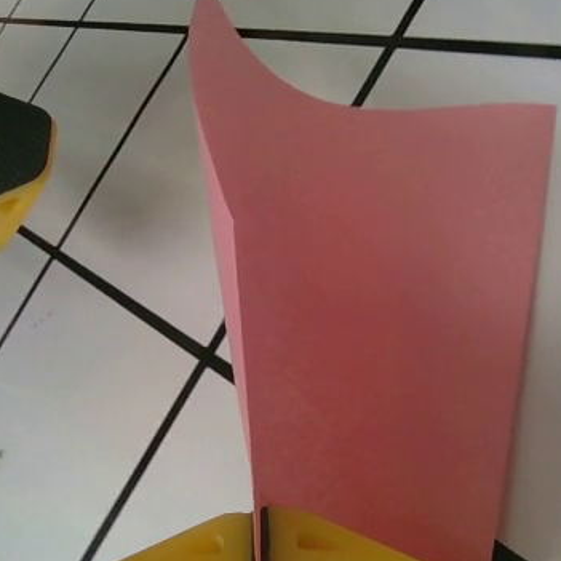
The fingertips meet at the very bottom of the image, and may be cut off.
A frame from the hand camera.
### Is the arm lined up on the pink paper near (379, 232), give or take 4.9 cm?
Yes

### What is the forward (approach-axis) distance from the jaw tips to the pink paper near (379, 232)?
Roughly 2.7 in.

